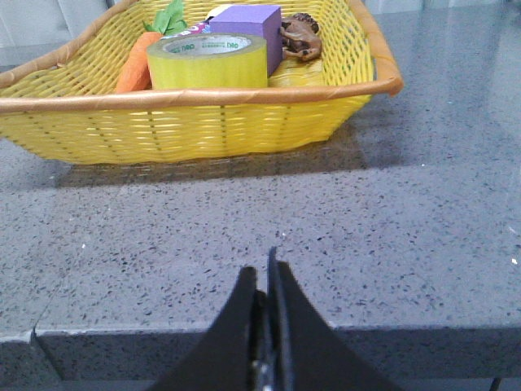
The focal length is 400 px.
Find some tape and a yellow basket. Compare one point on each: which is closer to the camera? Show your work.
Tape: pixel (205, 60), depth: about 32.7 cm
Yellow basket: pixel (62, 112), depth: about 26.2 cm
Depths: 26.2 < 32.7
Closer to the camera: yellow basket
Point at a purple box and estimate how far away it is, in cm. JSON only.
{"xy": [257, 19], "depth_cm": 40.9}
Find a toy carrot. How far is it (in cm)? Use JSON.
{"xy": [134, 76], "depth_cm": 41.6}
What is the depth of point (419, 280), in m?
0.190
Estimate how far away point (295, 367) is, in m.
0.067
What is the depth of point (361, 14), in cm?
36.1
